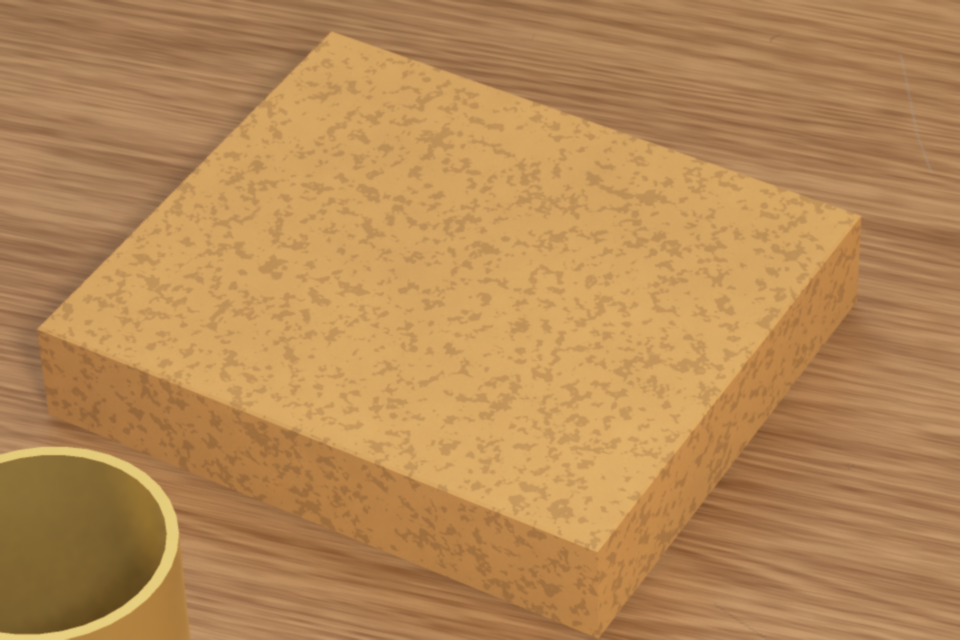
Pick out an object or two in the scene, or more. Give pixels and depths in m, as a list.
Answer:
- box (456, 327): 1.096 m

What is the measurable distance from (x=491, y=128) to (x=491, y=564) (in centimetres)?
16.3

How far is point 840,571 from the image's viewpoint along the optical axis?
1.069 m

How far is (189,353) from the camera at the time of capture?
1091mm

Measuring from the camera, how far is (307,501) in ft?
3.554

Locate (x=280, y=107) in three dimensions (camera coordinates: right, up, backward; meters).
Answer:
(-0.060, 0.064, -1.172)

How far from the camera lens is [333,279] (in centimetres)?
111.3

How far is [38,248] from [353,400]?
0.151 metres

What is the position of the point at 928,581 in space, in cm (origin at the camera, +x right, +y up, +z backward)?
(12.4, -7.2, -106.6)

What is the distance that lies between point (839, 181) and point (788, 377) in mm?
98

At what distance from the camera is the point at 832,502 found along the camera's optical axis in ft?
3.575

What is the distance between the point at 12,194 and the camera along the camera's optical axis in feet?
3.935

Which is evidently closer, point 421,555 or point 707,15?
point 421,555

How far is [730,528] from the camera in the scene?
108.3 cm

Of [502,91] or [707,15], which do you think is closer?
[502,91]

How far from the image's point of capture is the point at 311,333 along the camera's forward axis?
109.6cm

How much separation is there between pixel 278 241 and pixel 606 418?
121mm

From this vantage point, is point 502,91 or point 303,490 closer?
point 303,490
